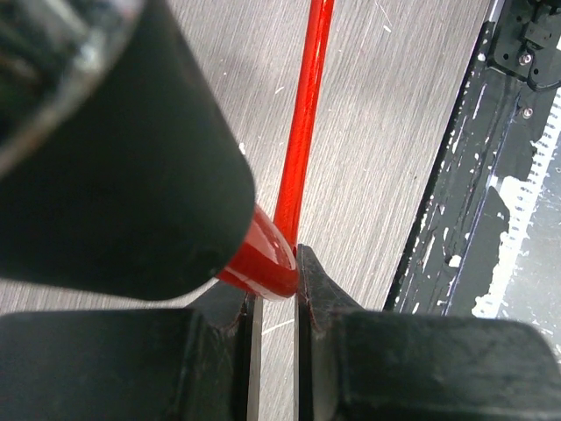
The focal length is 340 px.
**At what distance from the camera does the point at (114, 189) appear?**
Maybe 3.9 cm.

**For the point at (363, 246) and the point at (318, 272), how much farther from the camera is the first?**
About 24.1 cm.

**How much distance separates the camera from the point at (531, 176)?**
Estimated at 37.9 cm.

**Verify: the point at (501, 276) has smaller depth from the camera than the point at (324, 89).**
no

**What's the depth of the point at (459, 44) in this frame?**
Around 34.9 cm.

